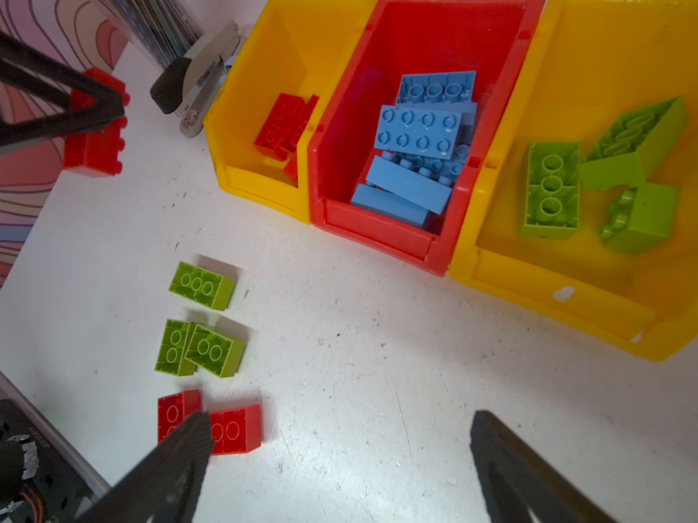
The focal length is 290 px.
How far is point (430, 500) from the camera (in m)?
0.20
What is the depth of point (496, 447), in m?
0.08
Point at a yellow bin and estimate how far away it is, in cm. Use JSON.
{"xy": [617, 57], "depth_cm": 19.4}
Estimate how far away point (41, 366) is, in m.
0.38
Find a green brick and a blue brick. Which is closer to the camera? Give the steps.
Green brick: at (643, 135), depth ≈ 18.2 cm
Blue brick: at (419, 131), depth ≈ 22.8 cm
Comparison: 18.2 < 22.8
Closer to the camera: green brick
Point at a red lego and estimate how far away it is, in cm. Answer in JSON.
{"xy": [236, 426], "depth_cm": 24.5}
